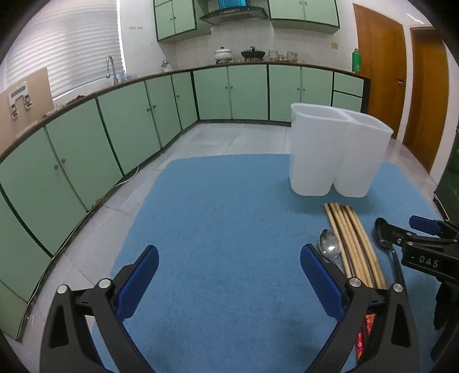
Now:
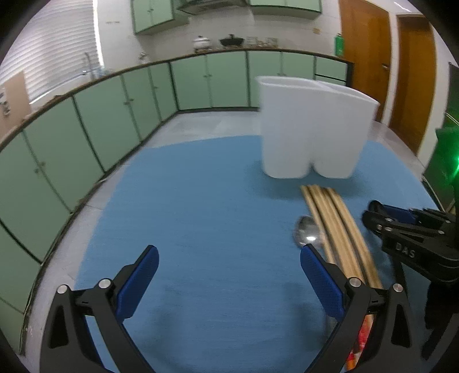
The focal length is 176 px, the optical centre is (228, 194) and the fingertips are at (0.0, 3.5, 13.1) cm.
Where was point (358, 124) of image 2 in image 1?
[375, 151]
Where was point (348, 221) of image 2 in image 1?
[362, 234]
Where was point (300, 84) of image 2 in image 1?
[327, 113]
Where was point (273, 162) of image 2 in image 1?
[300, 181]
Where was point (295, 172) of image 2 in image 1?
[318, 191]
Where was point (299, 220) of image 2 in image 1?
[322, 232]
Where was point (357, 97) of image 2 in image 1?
[376, 128]
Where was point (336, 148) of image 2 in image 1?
[355, 170]
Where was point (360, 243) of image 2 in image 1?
[371, 254]
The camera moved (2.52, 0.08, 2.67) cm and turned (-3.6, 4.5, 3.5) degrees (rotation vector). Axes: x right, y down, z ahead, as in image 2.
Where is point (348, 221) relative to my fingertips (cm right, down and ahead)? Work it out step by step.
In image 1: (362, 234)
Lens distortion: too large to triangulate
Depth: about 15.4 cm
Right of the camera: about 12.7 cm
Down from the camera: about 2.8 cm
From the fingertips = (right, down, depth) - fingertips = (12.7, 2.8, 15.4) - (0.0, 3.5, 13.1) = (12.7, -0.7, 2.3) cm
If I closed now, would that point be between the fingertips? no
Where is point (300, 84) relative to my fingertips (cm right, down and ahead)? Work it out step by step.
In image 1: (327, 113)
Lens distortion: too large to triangulate
Depth: about 17.5 cm
Right of the camera: about 9.0 cm
Down from the camera: about -13.8 cm
From the fingertips = (right, down, depth) - fingertips = (9.0, -13.8, 17.5) - (0.0, 3.5, 13.1) = (9.0, -17.3, 4.4) cm
If I closed now, would that point be between the fingertips? no
